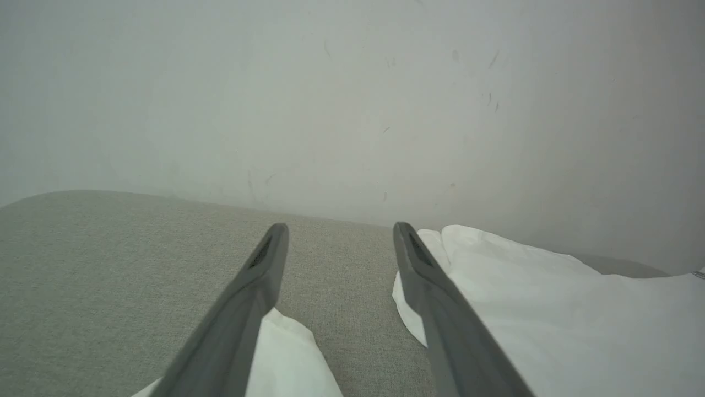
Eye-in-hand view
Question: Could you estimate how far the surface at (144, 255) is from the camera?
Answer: The camera is separated from the surface at (144, 255) by 26.4 cm.

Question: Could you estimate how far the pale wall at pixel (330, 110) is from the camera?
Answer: The camera is separated from the pale wall at pixel (330, 110) by 45.3 cm.

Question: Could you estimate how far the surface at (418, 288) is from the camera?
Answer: The camera is separated from the surface at (418, 288) by 7.8 cm.

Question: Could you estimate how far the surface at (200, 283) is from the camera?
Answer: The camera is separated from the surface at (200, 283) by 24.1 cm.

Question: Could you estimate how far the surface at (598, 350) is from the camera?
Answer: The camera is separated from the surface at (598, 350) by 23.5 cm.

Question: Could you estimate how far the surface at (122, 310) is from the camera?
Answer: The camera is separated from the surface at (122, 310) by 20.5 cm.

